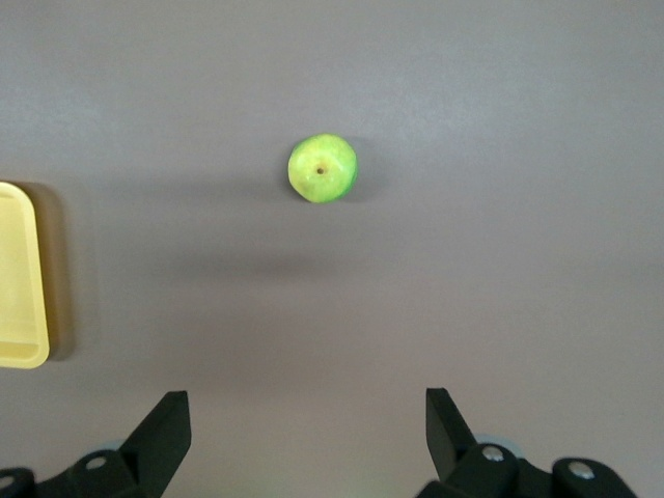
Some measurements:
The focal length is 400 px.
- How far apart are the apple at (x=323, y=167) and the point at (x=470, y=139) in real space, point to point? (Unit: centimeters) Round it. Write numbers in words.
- nineteen centimetres
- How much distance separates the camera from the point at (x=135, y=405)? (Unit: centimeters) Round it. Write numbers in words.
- sixty-one centimetres
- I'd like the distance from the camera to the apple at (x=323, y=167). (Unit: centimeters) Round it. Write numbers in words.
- forty-five centimetres
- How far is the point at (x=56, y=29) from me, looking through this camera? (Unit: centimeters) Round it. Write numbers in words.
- forty-eight centimetres
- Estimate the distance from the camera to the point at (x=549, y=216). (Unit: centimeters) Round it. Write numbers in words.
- fifty-two centimetres
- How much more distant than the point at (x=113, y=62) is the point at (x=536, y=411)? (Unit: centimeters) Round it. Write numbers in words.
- ten centimetres
